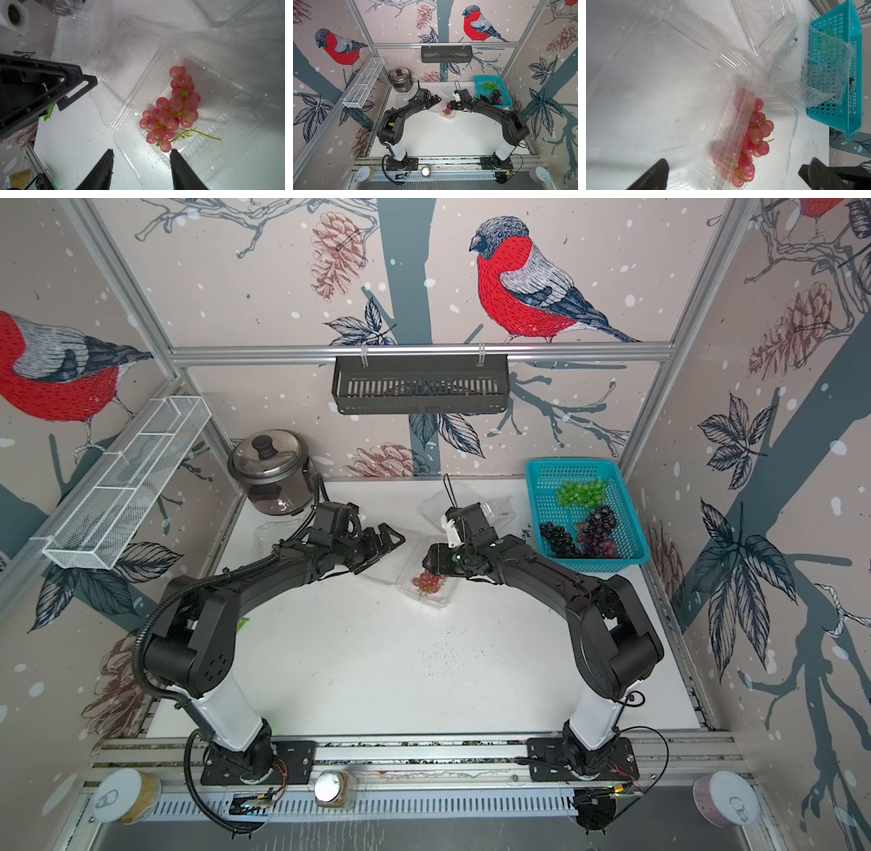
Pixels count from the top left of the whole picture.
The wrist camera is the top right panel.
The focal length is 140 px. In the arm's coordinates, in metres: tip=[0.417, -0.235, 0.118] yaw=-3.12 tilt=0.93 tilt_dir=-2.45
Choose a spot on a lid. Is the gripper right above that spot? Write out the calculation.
Lid: pixel (633, 91)
Going straight down, the gripper lands at: (674, 133)
Offset right in the picture ≈ -0.040 m
Offset up in the picture ≈ 0.046 m
Picture right, in the arm's axes = (cos(yaw), sin(yaw)) = (cos(-3.12), sin(-3.12)) = (-1.000, -0.022)
Picture up, in the arm's axes = (-sin(yaw), cos(yaw)) = (0.022, -1.000)
Move = offset right * picture right + offset up * picture up = -0.040 * (-1.000, -0.022) + 0.046 * (0.022, -1.000) = (0.041, -0.045) m
Goal = tip + move = (0.417, -0.235) + (0.041, -0.045) = (0.458, -0.280) m
Distance to move = sqrt(0.041^2 + (-0.045)^2) = 0.061 m
Lined up (within 0.02 m)? 0.061 >= 0.02, so no
